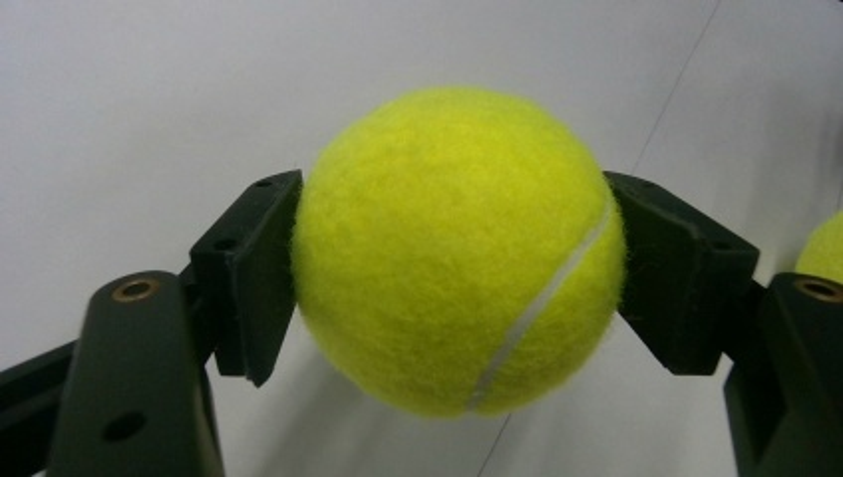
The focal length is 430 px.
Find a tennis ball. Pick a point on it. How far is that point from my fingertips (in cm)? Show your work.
Where the fingertips would meet: at (440, 219), depth ≈ 10.8 cm
Tennis ball: at (458, 235), depth ≈ 5.3 cm
Forward = object depth − fingertip depth = 5.3 − 10.8 = -5.5 cm
Right of the fingertips ≈ 0.0 cm
Down from the fingertips ≈ 0.4 cm
Total distance = √(forward² + right² + down²) = √((-5.5)² + 0.0² + 0.4²) = 5.5 cm
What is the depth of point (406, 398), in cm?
6.4
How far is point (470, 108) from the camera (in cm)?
6.2
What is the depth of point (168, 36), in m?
0.182
